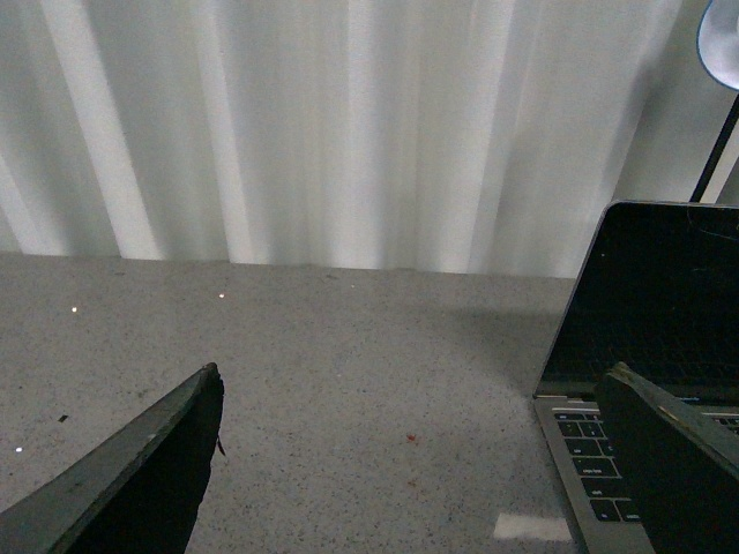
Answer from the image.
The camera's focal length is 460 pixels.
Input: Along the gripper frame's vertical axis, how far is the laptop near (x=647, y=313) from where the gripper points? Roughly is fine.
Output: For the arm to point straight at the laptop near (x=647, y=313), its up/down shift in the end effector's frame is 13 centimeters down.
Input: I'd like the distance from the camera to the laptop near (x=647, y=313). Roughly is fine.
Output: The camera is 37 centimeters from the laptop near (x=647, y=313).
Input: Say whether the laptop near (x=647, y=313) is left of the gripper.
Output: Nope.
